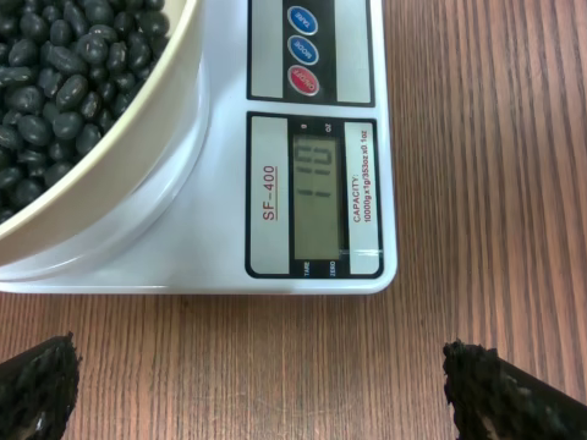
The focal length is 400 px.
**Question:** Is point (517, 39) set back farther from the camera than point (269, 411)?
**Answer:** yes

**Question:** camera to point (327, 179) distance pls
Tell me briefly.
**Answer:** 6.5 in or so.

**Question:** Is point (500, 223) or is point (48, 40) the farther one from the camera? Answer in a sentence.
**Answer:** Point (500, 223) is further.

